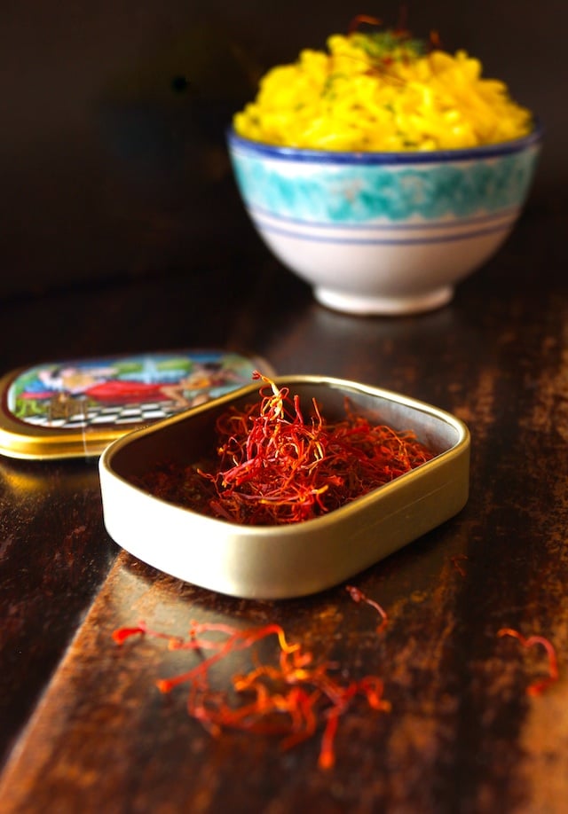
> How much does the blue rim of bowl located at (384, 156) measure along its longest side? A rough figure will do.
About 121 millimeters
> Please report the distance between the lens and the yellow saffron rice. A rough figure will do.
About 611 millimeters
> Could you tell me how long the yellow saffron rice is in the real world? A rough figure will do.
About 115 millimeters
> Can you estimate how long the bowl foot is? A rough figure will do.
About 55 millimeters
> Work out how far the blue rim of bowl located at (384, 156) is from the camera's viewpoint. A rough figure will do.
About 606 millimeters
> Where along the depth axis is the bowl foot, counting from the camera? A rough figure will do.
About 660 millimeters
